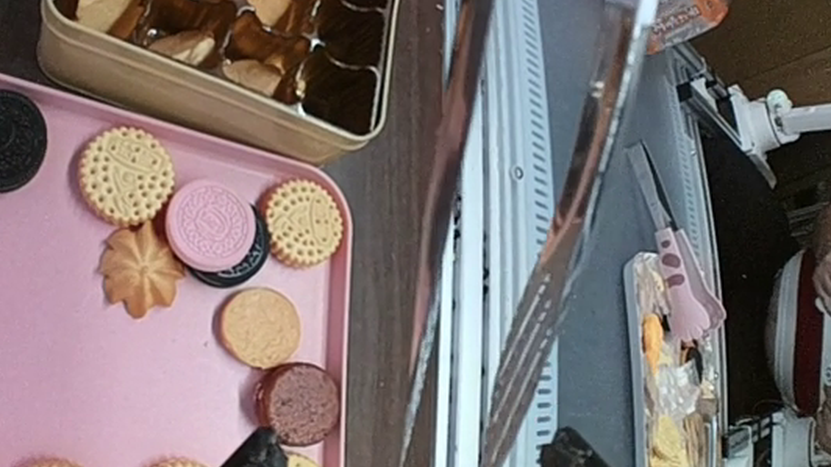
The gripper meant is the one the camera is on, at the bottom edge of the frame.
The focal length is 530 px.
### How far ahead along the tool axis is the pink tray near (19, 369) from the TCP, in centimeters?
6.2

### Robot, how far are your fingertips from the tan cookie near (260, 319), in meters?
0.178

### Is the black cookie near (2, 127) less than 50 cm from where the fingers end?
yes

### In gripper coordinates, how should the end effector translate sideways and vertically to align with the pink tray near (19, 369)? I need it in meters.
left by 0.171 / down by 0.059

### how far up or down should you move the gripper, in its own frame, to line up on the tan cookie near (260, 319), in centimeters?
down by 8.0

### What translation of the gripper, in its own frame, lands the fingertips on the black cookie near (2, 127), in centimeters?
left by 18.5 / up by 3.3 / forward by 11.5

